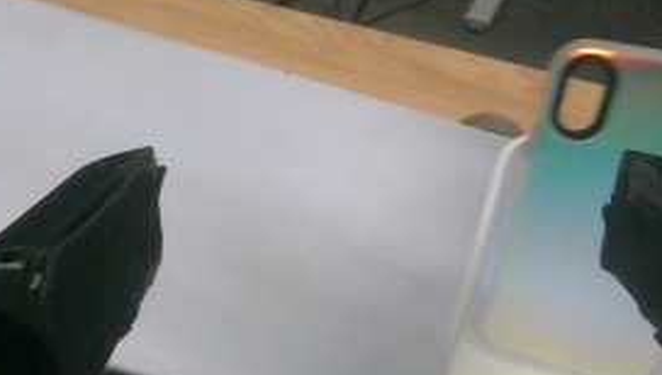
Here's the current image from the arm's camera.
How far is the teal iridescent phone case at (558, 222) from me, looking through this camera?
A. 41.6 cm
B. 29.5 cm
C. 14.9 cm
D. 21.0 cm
D
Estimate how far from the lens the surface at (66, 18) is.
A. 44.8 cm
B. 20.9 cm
A
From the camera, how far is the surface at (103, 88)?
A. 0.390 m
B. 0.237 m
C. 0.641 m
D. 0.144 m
A
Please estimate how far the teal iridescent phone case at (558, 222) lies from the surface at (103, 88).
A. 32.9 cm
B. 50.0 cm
A
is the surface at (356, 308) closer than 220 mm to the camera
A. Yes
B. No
B
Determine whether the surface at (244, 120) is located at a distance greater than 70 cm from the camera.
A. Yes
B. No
B
